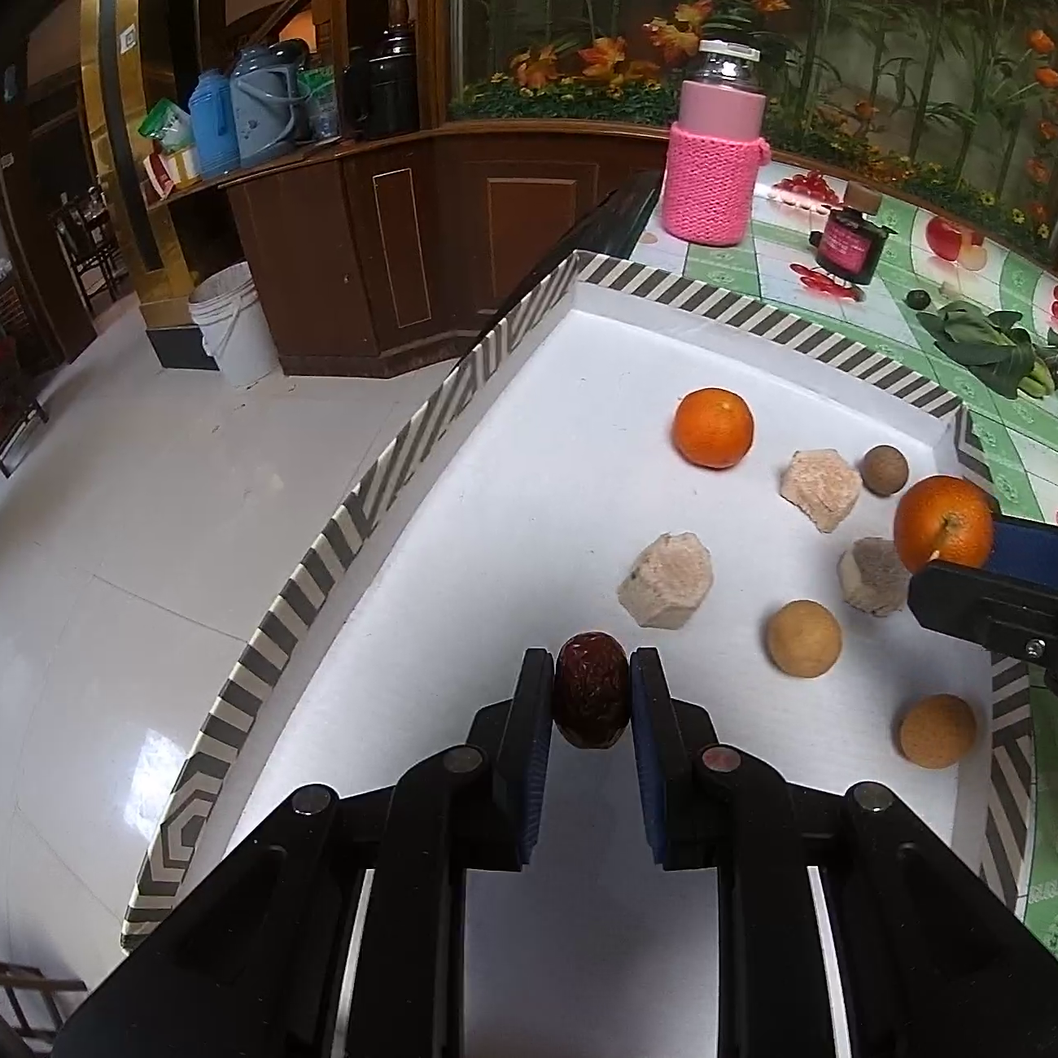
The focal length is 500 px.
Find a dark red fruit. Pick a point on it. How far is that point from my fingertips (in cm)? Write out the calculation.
Where the fingertips would meet: pixel (589, 664), depth ~ 13.1 cm
Dark red fruit: pixel (593, 688), depth ~ 10.9 cm
Ahead = object depth - fingertip depth = 10.9 - 13.1 = -2.2 cm
Right of the fingertips ~ 0.1 cm
Down from the fingertips ~ 0.0 cm
Straight-line distance = sqrt(ahead**2 + right**2 + down**2) = sqrt((-2.2)**2 + 0.1**2 + 0.0**2) = 2.2 cm
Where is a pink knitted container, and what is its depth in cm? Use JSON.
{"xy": [710, 177], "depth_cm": 31.1}
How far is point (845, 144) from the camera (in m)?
0.817
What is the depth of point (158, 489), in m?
1.097
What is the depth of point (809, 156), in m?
0.869
